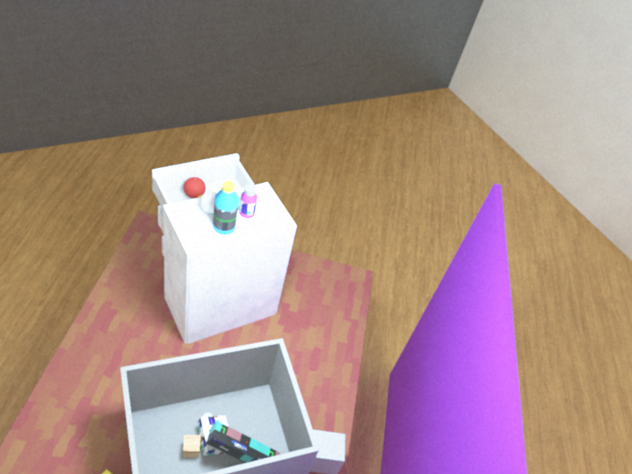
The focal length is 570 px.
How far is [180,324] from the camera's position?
64.29 inches

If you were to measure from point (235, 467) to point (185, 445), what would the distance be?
0.243m

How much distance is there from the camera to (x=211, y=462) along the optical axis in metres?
1.430

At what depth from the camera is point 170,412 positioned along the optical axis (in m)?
1.497

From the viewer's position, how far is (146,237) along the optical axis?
1.896 metres

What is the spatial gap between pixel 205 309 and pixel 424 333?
2.722 feet

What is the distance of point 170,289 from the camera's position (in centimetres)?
164.6

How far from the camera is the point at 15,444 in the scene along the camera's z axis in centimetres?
137.2

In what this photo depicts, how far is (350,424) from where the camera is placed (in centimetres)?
157.4

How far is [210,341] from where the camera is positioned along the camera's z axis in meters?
1.669

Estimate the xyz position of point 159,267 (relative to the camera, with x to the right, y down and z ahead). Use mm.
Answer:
(-504, 99, 1819)

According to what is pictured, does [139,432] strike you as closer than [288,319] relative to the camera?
Yes

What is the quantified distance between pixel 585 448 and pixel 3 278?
2544 millimetres

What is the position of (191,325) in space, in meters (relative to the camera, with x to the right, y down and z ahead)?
(-0.351, 0.250, 1.590)

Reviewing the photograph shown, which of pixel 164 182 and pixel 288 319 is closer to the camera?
pixel 164 182

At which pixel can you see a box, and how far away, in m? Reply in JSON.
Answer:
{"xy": [329, 452], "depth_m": 1.411}

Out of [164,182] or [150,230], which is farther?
[150,230]

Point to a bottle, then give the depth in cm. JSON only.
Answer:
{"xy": [225, 209], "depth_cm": 136.5}

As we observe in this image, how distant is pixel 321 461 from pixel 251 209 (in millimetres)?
656
